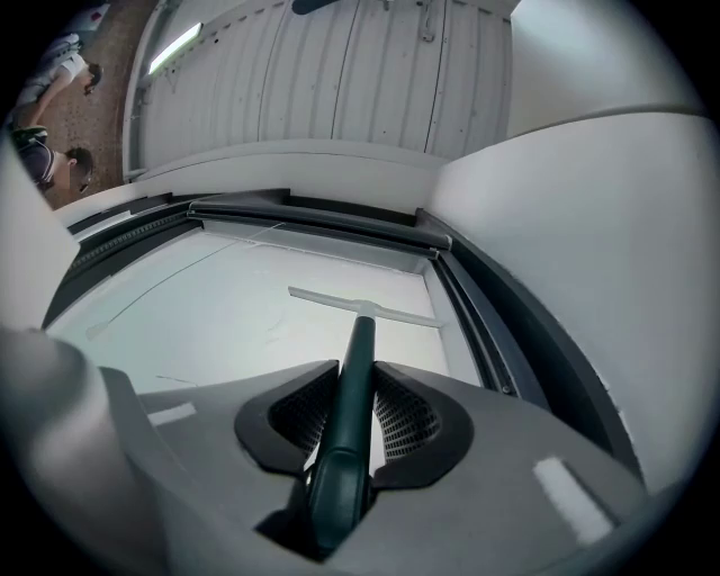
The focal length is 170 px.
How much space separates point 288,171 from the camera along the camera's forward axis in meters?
0.993

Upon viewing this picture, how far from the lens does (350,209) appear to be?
102.8 cm

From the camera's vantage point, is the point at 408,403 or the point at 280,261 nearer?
the point at 408,403

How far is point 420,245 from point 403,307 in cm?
15.3

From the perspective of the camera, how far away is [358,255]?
0.410 meters

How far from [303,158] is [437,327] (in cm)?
123.9

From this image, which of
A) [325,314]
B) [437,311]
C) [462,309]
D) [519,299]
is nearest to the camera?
[519,299]

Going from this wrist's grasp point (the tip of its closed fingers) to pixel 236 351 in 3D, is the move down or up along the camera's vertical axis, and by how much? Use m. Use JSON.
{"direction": "down", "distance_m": 0.031}

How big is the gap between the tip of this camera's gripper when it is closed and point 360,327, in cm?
3.2

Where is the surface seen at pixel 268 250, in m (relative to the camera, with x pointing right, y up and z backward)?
(-0.248, 0.085, -0.413)

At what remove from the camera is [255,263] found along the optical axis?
34.7 cm

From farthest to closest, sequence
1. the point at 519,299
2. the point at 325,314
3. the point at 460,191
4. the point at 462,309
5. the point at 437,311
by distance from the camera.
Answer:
the point at 460,191, the point at 437,311, the point at 325,314, the point at 462,309, the point at 519,299

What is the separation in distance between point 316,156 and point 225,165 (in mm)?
839

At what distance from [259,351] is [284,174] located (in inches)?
48.89

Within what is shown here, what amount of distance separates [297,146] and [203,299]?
1.215 metres

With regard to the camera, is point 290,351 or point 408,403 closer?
point 408,403

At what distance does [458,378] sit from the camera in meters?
0.168

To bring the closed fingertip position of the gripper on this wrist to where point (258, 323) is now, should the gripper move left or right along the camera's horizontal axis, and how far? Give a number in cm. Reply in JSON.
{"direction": "left", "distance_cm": 14.0}

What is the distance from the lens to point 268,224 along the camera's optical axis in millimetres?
372

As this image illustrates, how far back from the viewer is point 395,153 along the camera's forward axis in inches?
35.45

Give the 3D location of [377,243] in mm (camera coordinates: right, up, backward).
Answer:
(33, 85, -366)

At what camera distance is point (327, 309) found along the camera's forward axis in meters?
0.265

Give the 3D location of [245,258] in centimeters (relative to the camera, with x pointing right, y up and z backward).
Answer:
(-27.8, 5.8, -36.0)

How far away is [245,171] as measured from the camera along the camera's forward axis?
1016 mm

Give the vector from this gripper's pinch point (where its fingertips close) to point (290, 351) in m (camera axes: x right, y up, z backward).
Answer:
(-0.080, -0.031, -0.084)

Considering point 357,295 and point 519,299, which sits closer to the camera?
point 519,299

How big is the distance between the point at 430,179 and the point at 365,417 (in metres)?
1.141
